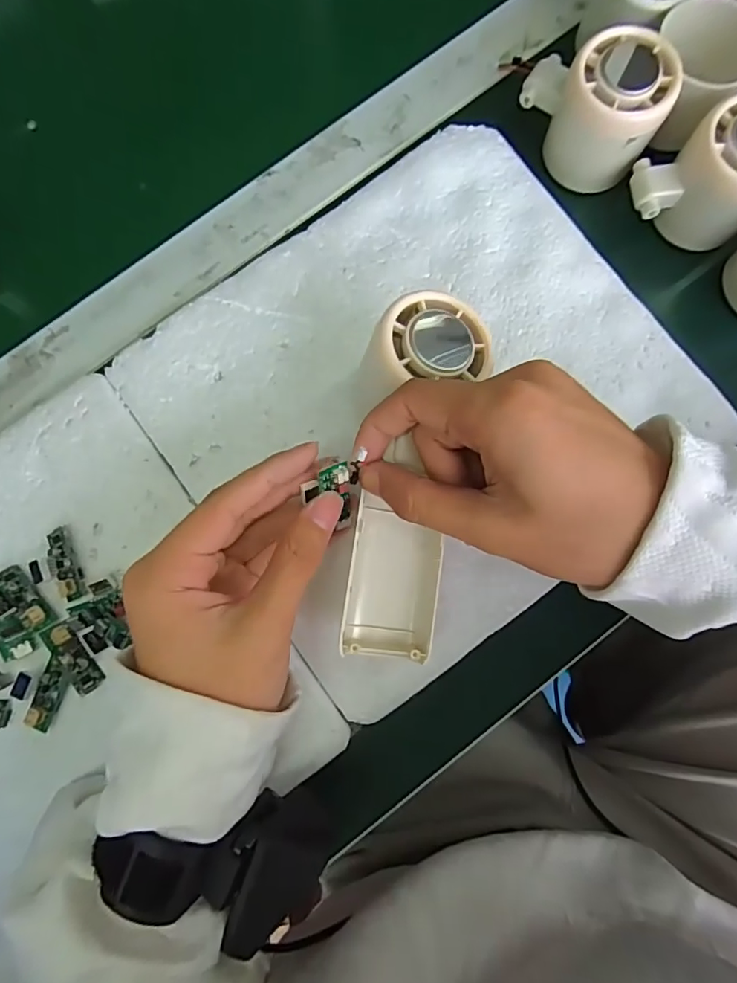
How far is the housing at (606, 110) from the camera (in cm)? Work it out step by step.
Edge pixels: (542, 146), (683, 79)
True span: about 8.6 cm
Apparent span = sqrt((683 - 542)^2 + (146 - 79)^2) = 156 px
Focal length: about 500 px
Distance from the camera = focal length * true span / apparent span = 500 * 8.6 / 156 = 27.6 cm
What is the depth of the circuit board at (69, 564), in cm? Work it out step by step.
Edge pixels: (52, 530), (75, 601)
True span: about 3.9 cm
Apparent span = sqrt((75 - 52)^2 + (601 - 530)^2) = 75 px
Distance from the camera = focal length * true span / apparent span = 500 * 3.9 / 75 = 26.0 cm
